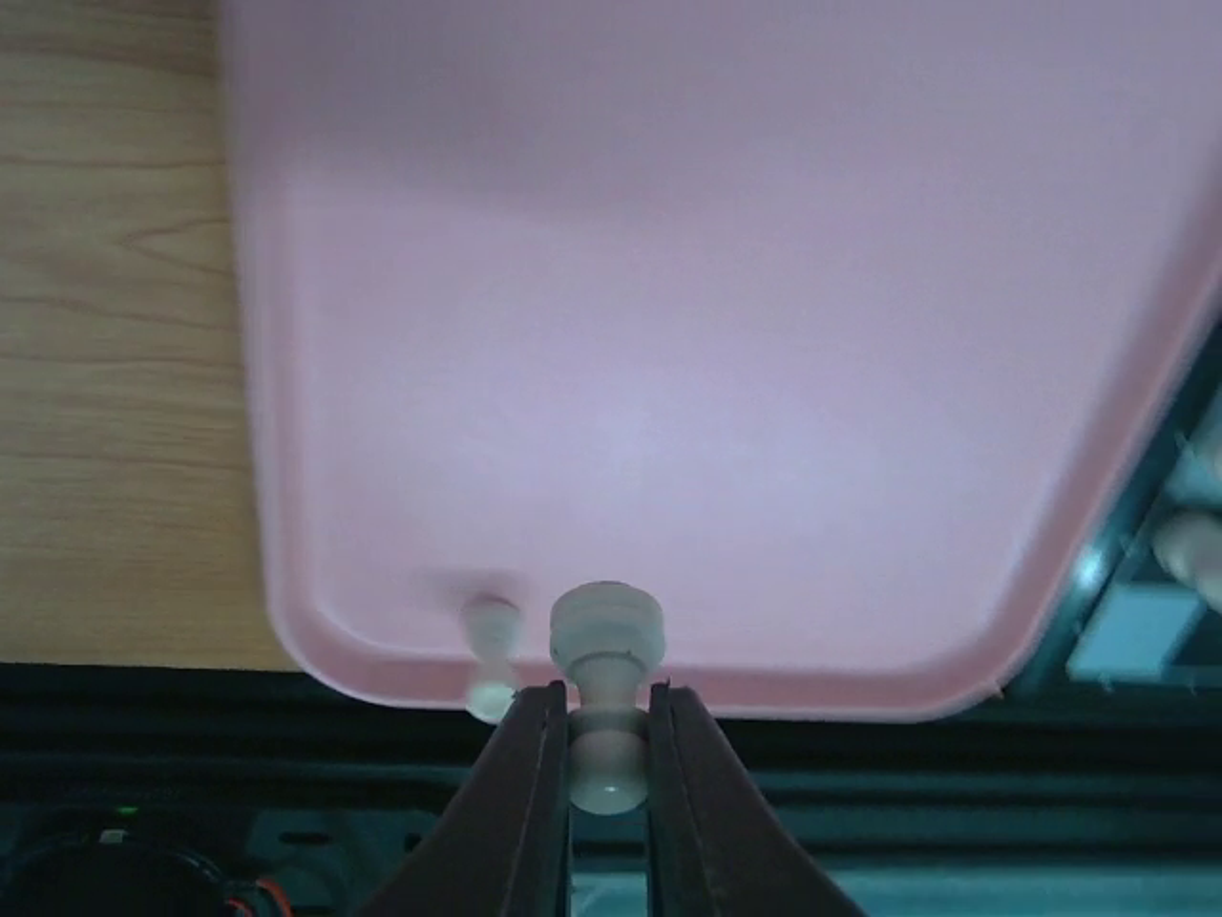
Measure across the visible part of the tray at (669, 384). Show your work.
Physical span ≈ 22.9 cm
Edges: (247, 361), (1188, 361)
Span in the image = 1188 - 247 = 941 px
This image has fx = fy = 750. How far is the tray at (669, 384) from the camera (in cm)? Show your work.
Distance from the camera = focal length * physical span / span in the image = 750 * 22.9 / 941 = 18.3 cm
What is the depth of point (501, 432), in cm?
18.6
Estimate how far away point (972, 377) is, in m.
0.192
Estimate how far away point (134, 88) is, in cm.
14.6
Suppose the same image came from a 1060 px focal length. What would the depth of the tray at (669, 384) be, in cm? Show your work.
Distance from the camera = focal length * physical span / span in the image = 1060 * 22.9 / 941 = 25.8 cm
